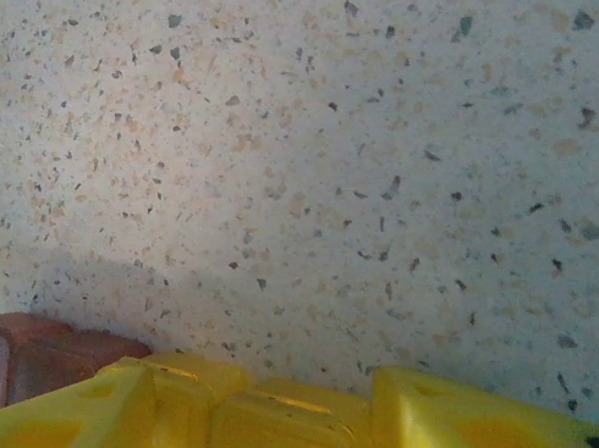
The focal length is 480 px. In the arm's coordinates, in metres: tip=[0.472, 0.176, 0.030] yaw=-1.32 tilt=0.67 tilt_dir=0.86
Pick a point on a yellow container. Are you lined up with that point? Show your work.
Yellow container: at (279, 446)
Where the gripper would land if lowered straight down: (267, 387)
Error right in the picture ≈ 0.005 m
Error up in the picture ≈ -0.009 m
Picture right, in the arm's axes = (cos(yaw), sin(yaw)) = (cos(-1.32), sin(-1.32)) = (0.248, -0.969)
Picture up, in the arm's axes = (-sin(yaw), cos(yaw)) = (0.969, 0.248)
Move = error right × picture right + error up × picture up = 0.005 × (0.248, -0.969) + (-0.009) × (0.969, 0.248) = (-0.007, -0.007) m
Target = tip + move = (0.472, 0.176) + (-0.007, -0.007) = (0.465, 0.169) m
Length of the move = √((-0.007)² + (-0.007)²) = 0.010 m
Lined up (within 0.02 m)? 0.010 < 0.02, so yes
